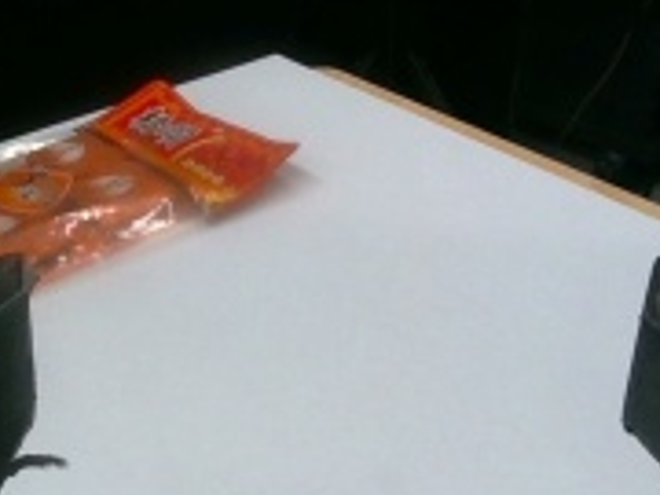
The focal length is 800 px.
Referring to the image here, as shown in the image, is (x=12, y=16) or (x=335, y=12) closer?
(x=12, y=16)

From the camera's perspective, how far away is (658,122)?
1.737 m

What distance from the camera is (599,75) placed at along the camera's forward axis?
161.2 centimetres

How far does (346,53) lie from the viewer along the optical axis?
176.8 centimetres

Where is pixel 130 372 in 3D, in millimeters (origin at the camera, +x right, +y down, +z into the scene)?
(-103, 64, 400)

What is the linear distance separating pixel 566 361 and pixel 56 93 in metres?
1.141

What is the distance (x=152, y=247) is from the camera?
493 millimetres

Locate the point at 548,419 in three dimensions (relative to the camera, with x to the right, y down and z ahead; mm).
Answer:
(99, 79, 374)

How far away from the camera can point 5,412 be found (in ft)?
0.280

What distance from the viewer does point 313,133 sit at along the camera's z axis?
626 millimetres

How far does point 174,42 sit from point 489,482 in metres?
1.266

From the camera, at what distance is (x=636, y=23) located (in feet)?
5.061

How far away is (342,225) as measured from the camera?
0.514 meters

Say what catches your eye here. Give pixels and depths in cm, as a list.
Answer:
- bag (82, 188): 51.7 cm

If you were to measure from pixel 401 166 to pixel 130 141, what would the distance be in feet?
0.667

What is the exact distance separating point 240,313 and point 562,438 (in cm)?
17.7

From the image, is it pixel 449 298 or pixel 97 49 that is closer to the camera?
pixel 449 298

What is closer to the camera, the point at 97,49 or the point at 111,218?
the point at 111,218
